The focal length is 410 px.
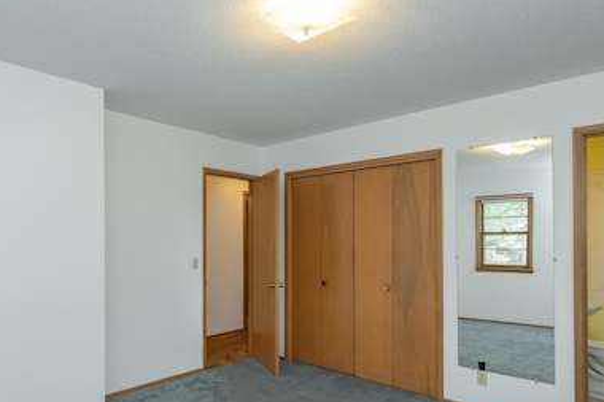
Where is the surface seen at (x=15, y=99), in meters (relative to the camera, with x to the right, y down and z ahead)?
(-1.86, -0.67, 2.44)

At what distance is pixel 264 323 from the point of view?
434cm

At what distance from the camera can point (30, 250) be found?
7.91ft

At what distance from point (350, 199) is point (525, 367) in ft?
6.54

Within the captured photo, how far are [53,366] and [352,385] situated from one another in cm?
263

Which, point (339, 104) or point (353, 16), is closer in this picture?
point (353, 16)

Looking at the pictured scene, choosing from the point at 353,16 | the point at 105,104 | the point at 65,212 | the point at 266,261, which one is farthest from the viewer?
the point at 266,261

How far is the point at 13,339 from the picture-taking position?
2.26 m

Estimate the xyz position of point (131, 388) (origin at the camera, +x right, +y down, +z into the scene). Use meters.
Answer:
(-1.53, 1.68, 3.31)

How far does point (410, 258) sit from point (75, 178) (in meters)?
2.89

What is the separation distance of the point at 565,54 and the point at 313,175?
2.28 m

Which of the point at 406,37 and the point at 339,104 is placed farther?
the point at 339,104

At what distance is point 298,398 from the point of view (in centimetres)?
342

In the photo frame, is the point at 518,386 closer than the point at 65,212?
No

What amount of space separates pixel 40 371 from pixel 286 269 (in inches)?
111

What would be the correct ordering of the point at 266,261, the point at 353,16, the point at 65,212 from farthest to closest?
the point at 266,261, the point at 65,212, the point at 353,16

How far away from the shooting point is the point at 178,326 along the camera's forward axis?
3.84 metres

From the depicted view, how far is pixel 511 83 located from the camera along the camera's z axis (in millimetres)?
3377

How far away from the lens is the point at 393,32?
244cm

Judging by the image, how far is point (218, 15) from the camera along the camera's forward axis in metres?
2.08

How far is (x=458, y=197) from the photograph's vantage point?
12.2 ft

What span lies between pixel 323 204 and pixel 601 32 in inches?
97.2

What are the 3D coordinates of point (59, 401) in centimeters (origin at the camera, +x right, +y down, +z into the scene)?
(-166, 138, 243)
